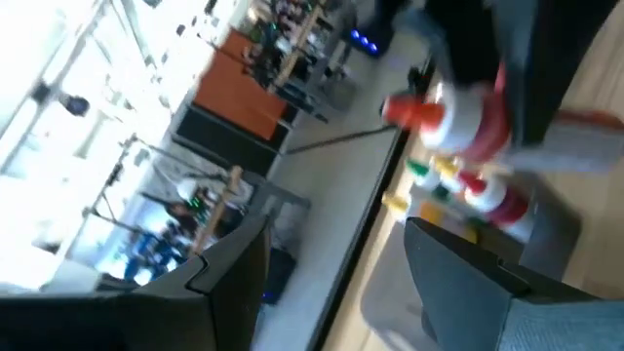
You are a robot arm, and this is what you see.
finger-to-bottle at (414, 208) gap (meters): 0.243
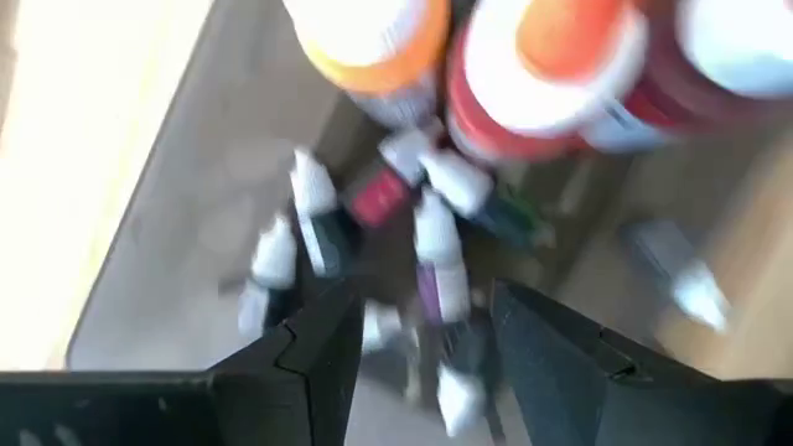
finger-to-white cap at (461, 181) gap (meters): 0.050
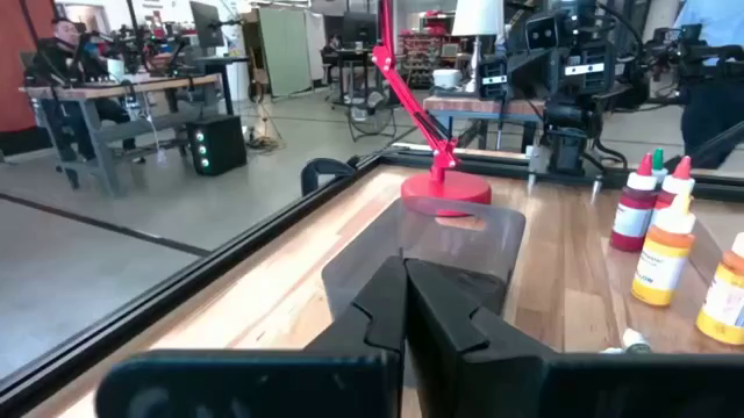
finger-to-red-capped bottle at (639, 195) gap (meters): 0.445
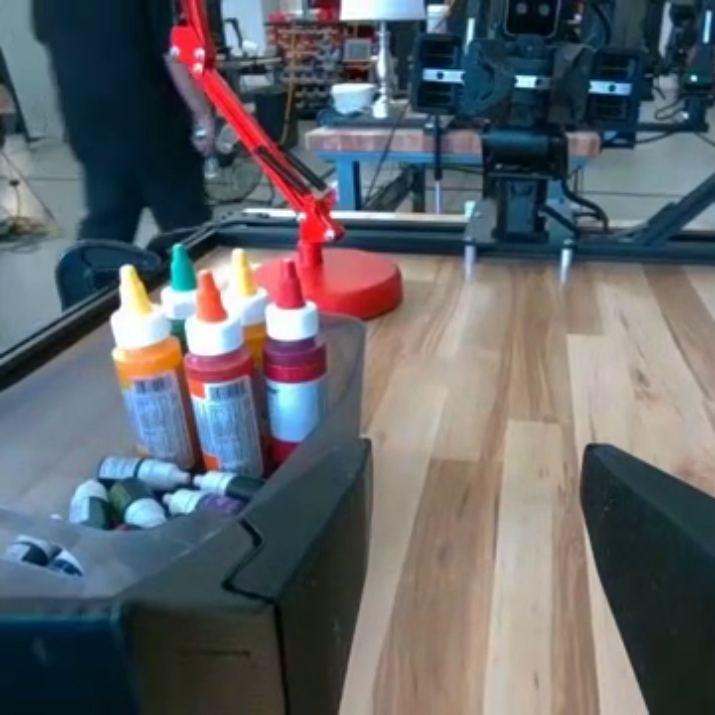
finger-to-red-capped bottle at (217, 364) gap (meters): 0.258
